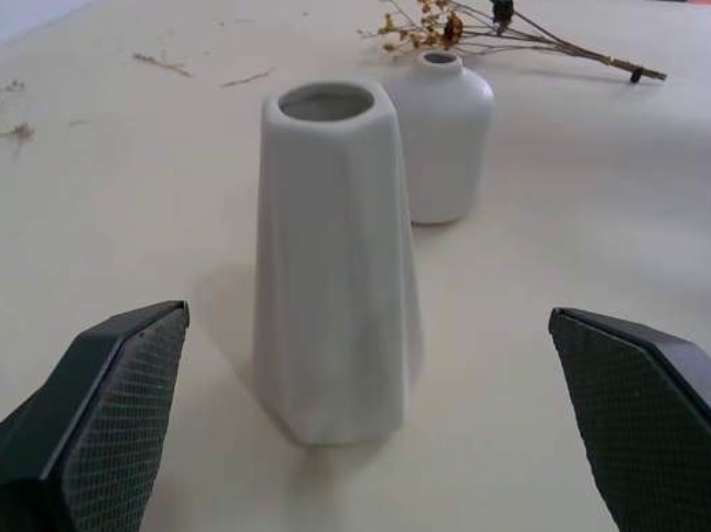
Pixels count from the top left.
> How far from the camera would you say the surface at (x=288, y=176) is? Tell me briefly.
The surface at (x=288, y=176) sits 6.4 in from the camera.
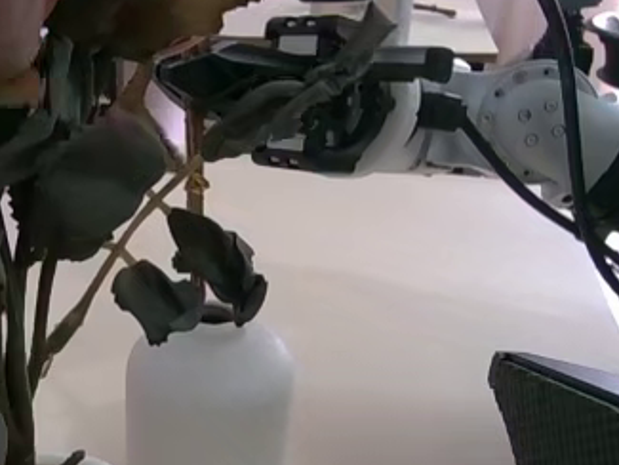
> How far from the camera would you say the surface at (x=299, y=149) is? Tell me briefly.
The surface at (x=299, y=149) sits 12.7 in from the camera.
